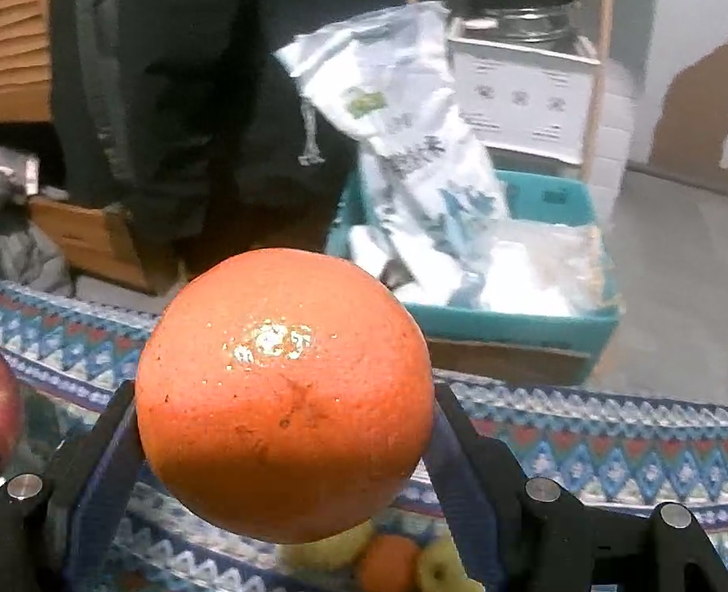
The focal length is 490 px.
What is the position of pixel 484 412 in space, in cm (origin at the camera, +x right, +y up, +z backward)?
(10.2, -9.6, -39.5)

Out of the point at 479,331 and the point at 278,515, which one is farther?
the point at 479,331

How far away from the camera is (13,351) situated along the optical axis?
1.457 ft

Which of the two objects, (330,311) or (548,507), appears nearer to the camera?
(548,507)

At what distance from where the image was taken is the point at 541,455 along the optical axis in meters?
0.377

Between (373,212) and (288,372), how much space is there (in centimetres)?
51.9

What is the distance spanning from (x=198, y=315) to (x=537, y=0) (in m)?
0.827

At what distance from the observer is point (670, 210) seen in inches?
50.73

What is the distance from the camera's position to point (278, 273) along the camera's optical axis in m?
0.098

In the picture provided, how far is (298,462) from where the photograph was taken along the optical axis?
8.6cm

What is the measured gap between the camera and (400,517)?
353 mm

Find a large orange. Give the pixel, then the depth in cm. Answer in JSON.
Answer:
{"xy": [285, 393], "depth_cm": 8.6}

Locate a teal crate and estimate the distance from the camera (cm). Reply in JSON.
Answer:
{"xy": [536, 321], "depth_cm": 51.0}

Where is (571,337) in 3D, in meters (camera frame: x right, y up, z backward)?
(0.234, -0.048, -0.519)

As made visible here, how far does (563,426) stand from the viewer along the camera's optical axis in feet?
1.265

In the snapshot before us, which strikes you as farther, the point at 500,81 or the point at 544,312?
the point at 500,81

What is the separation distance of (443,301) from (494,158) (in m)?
0.283

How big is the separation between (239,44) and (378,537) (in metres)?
0.544

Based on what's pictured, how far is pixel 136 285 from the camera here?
986 millimetres
